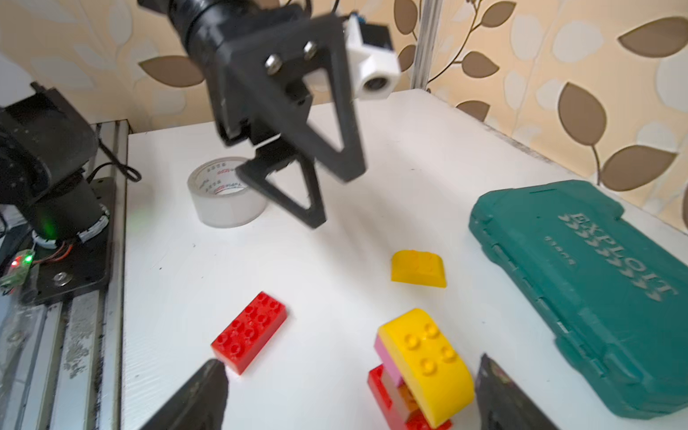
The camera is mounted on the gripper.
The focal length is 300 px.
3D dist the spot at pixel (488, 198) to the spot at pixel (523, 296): 11.7 cm
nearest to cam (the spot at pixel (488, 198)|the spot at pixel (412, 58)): the spot at pixel (488, 198)
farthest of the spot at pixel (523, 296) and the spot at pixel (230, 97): the spot at pixel (523, 296)
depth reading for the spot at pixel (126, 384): 26.0 cm
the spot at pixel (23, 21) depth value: 48.8 cm
